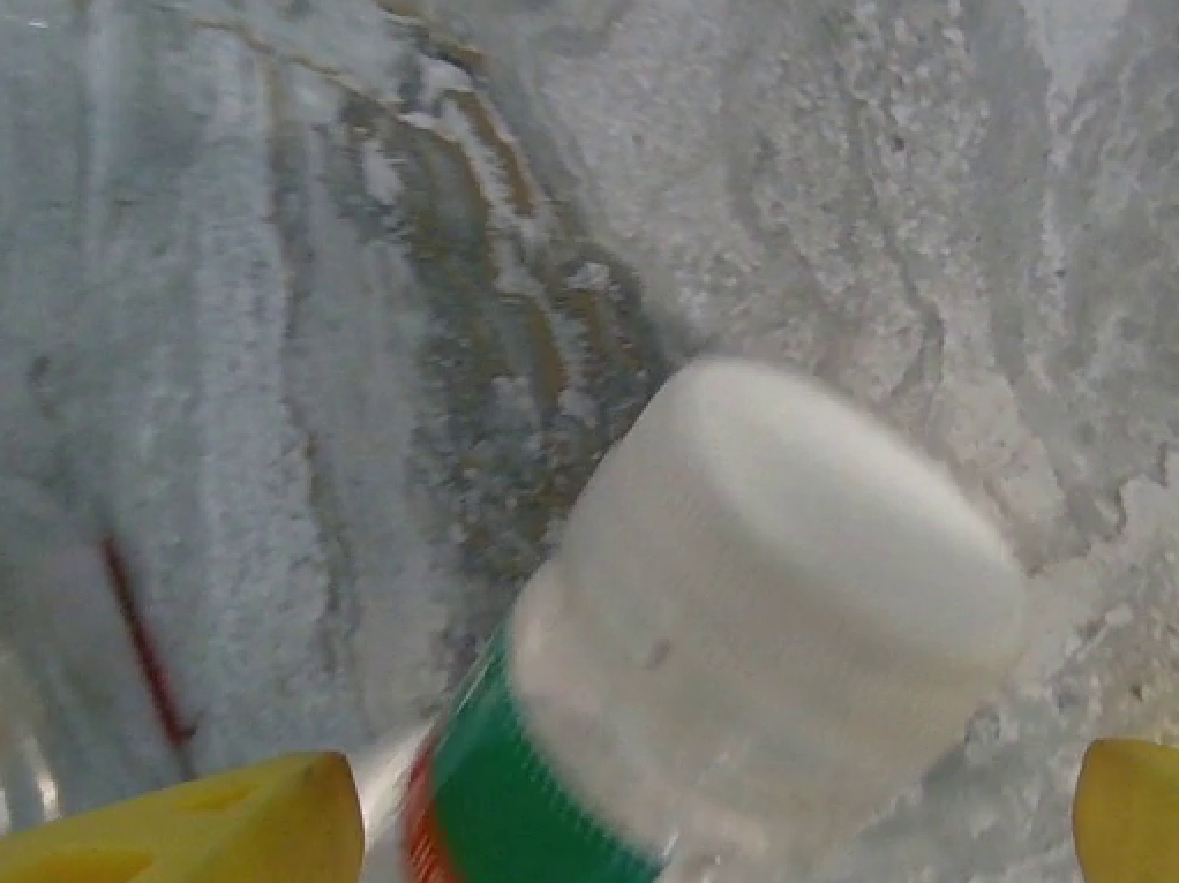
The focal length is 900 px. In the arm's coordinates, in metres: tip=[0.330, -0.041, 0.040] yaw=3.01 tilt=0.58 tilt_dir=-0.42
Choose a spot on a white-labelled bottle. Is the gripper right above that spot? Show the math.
White-labelled bottle: at (822, 589)
Going straight down, the gripper lands at: (820, 684)
Offset right in the picture ≈ 0.006 m
Offset up in the picture ≈ 0.020 m
Picture right, in the arm's axes = (cos(yaw), sin(yaw)) = (cos(3.01), sin(3.01)) = (-0.991, 0.131)
Picture up, in the arm's axes = (-sin(yaw), cos(yaw)) = (-0.131, -0.991)
Move = offset right * picture right + offset up * picture up = 0.006 * (-0.991, 0.131) + 0.020 * (-0.131, -0.991) = (-0.009, -0.019) m
Goal = tip + move = (0.330, -0.041) + (-0.009, -0.019) = (0.321, -0.060) m
Distance to move = sqrt((-0.009)^2 + (-0.019)^2) = 0.021 m
Lined up (within 0.02 m)? 0.021 >= 0.02, so no
